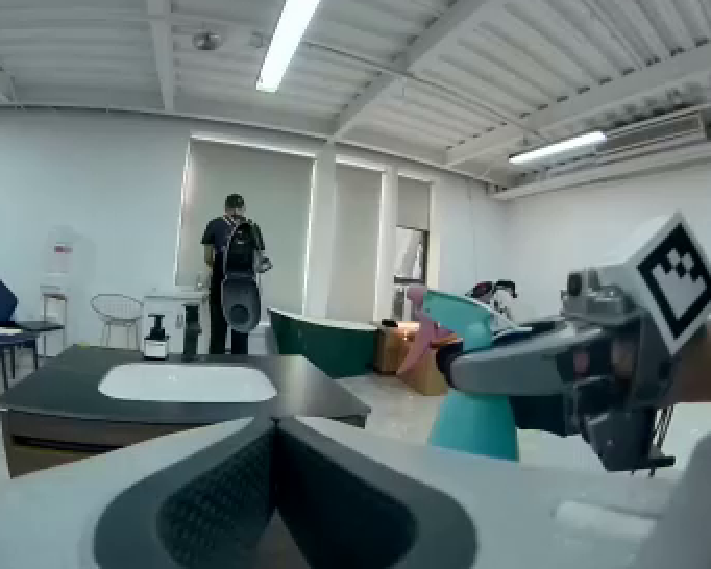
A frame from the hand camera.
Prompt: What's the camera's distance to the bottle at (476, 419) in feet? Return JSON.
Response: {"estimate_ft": 0.7}

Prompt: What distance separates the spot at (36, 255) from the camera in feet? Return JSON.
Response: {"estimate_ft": 7.4}

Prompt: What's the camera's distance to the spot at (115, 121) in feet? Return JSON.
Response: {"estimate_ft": 8.5}

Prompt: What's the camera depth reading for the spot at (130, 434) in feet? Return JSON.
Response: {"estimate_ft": 1.6}

